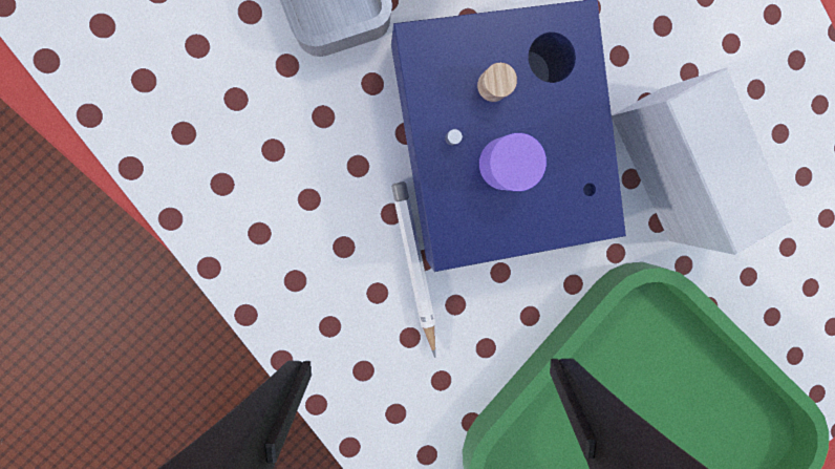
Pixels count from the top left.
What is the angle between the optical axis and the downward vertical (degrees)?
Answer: 8
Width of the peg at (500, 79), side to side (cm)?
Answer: 1.4
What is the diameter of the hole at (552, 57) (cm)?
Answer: 2.2
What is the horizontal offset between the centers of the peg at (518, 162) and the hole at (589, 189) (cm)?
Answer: 4.1
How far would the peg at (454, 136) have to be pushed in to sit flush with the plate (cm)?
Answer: 0.8
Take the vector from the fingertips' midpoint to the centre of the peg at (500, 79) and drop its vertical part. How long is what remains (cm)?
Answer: 9.5
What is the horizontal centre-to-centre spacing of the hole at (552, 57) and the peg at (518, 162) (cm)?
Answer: 5.1
